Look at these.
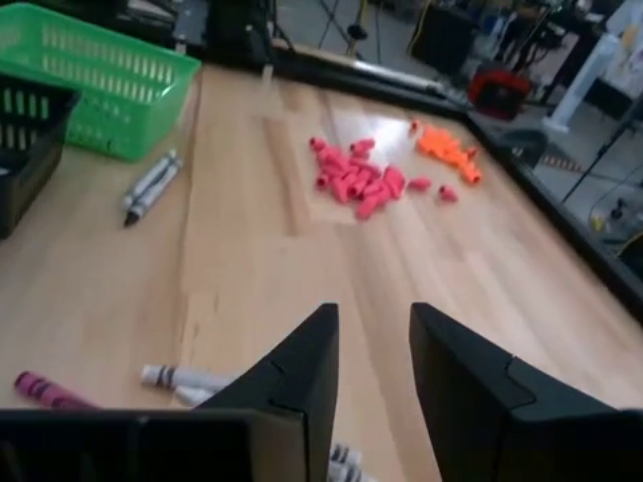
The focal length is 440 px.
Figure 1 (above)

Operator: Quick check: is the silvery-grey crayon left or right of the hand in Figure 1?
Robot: Left.
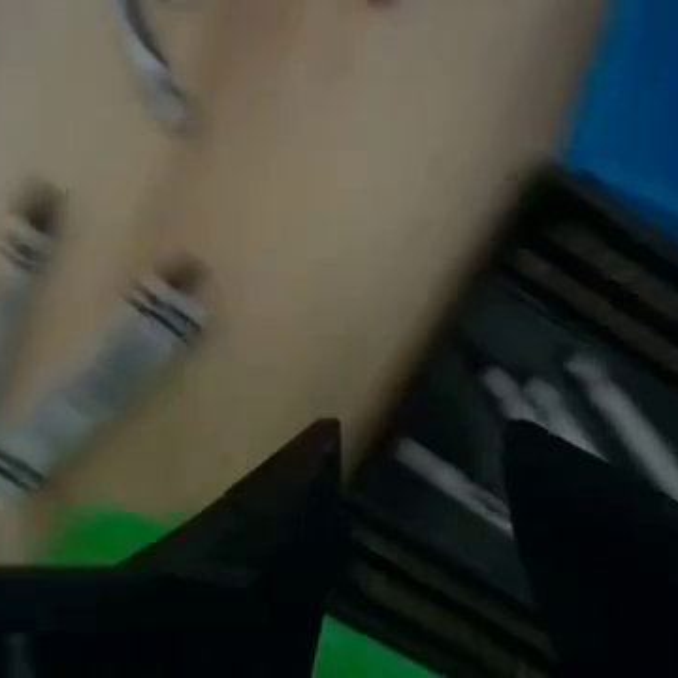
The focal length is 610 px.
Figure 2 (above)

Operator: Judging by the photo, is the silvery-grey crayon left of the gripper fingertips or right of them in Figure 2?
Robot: Left.
